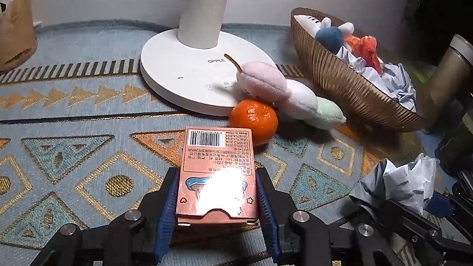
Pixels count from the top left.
With the gripper at the image centre, which of its sides is less likely to bump the woven brown basket at [358, 97], left or right? Format: JSON
=> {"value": "left"}
Which fits the blank to make this true, closer to or farther from: 'the orange at [255, 115] is ___ the camera than the red packet at [217, 192]'? Format: JSON
=> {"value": "farther from"}
